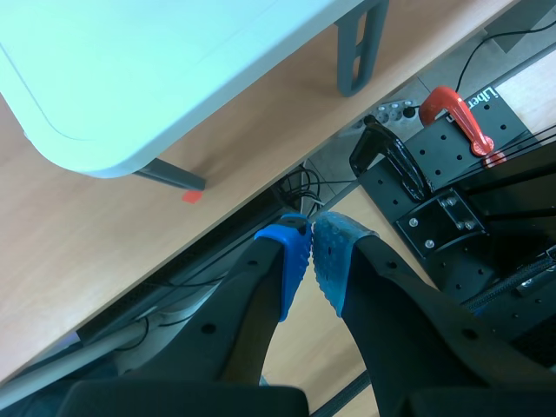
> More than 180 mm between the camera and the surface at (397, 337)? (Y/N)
N
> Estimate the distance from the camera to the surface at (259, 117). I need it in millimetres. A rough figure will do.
448
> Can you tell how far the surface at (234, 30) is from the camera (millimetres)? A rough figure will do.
236
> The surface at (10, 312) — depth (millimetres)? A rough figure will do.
488
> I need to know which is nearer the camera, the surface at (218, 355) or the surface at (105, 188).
surface at (218, 355)
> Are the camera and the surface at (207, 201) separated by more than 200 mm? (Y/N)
Y
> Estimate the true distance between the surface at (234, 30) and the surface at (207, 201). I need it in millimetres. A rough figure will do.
252
